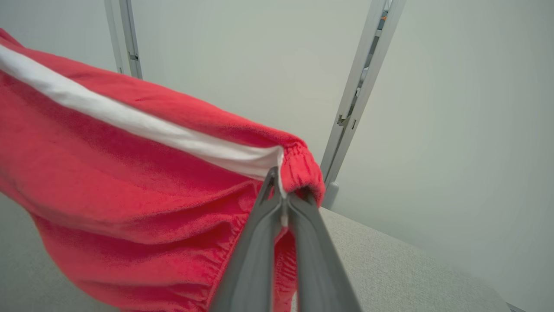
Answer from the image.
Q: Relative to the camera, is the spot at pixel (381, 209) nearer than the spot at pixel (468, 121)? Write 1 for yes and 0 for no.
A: 0
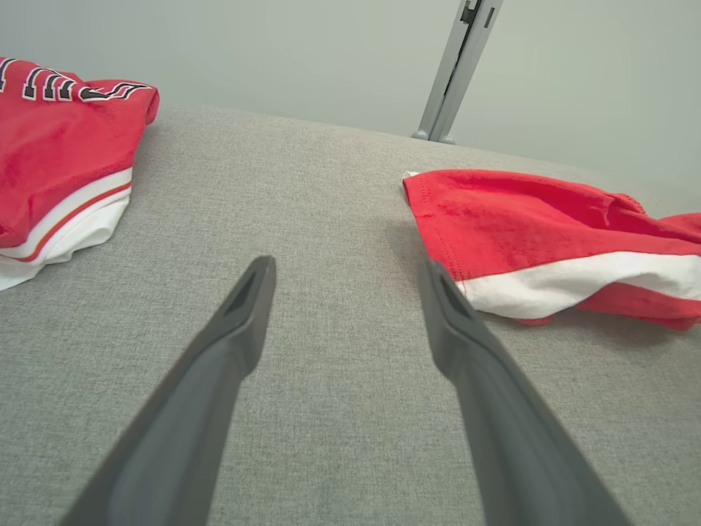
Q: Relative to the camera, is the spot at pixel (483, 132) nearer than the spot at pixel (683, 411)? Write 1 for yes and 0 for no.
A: 0
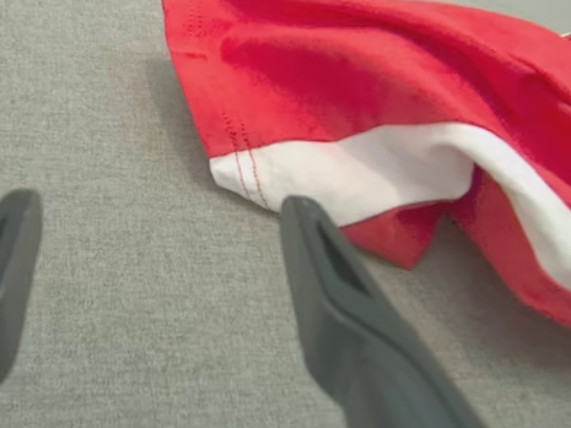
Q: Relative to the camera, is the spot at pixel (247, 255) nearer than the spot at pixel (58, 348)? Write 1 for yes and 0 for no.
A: 0
